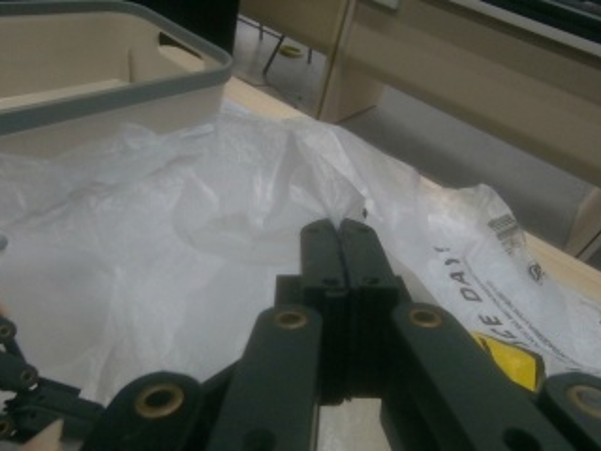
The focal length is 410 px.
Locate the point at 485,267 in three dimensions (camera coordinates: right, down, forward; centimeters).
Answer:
(14.3, 3.3, 31.5)

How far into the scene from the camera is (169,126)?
0.363 meters

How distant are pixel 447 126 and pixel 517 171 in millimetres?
463

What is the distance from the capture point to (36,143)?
0.277 meters

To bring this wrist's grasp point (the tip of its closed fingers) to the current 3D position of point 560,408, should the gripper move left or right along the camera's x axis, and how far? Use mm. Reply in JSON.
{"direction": "right", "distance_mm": 26}

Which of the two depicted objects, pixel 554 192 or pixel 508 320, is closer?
pixel 508 320

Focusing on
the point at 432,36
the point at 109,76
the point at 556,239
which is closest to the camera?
the point at 109,76

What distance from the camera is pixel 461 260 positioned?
326 millimetres

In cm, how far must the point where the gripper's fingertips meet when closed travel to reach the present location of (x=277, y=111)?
48.3

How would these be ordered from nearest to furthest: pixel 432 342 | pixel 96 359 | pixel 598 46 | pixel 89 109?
pixel 432 342 < pixel 96 359 < pixel 89 109 < pixel 598 46

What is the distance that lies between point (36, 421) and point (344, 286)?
6.75 inches

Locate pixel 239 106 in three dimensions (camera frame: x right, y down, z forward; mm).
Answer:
(-82, -160, 549)

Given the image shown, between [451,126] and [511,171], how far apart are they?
44.4 cm

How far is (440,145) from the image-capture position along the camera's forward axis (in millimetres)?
2158

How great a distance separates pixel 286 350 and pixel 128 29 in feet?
1.653

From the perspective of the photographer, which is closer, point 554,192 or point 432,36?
point 432,36

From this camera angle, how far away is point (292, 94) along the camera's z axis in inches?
88.80

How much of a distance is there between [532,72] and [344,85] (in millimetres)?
808

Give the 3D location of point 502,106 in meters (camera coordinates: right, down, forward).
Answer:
(0.719, -0.425, 1.451)

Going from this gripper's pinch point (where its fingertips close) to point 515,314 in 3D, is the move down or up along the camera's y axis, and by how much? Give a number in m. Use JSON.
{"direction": "down", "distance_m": 0.057}

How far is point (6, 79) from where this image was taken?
40.8 cm

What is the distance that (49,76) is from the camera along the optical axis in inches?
17.14

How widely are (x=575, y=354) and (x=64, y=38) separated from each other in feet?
1.745

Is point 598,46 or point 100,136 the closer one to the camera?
point 100,136

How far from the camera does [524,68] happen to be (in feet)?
4.431

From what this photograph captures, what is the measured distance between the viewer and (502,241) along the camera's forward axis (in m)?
0.315

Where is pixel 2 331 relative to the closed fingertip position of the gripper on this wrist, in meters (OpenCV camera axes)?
(-0.136, 0.039, 0.061)
